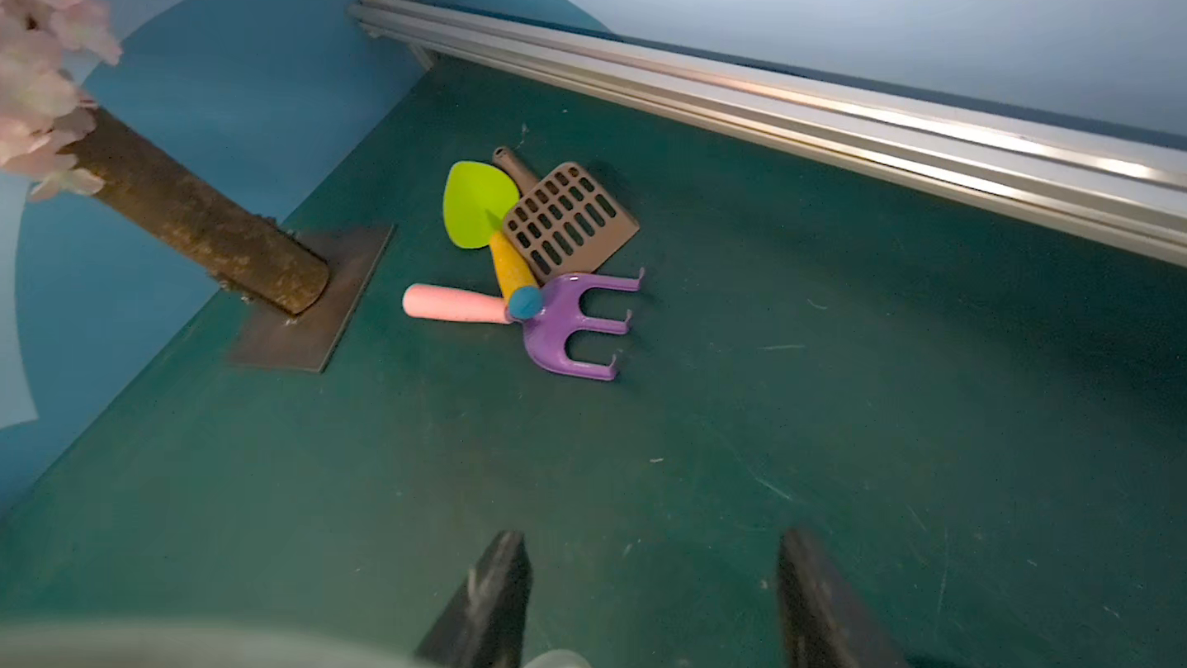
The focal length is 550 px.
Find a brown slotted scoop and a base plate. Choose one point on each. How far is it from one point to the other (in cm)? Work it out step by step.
Brown slotted scoop: pixel (566, 228), depth ≈ 44.4 cm
Base plate: pixel (290, 344), depth ≈ 51.6 cm
Gap in the image plane ≈ 28.4 cm
Depth gap = 51.6 - 44.4 = 7.2 cm
Straight-line distance = sqrt(gap in the image plane^2 + depth gap^2) = sqrt(28.4^2 + 7.2^2) = 29.3 cm
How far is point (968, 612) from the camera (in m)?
0.24
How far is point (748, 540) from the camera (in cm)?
28.9
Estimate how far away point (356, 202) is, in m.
0.62
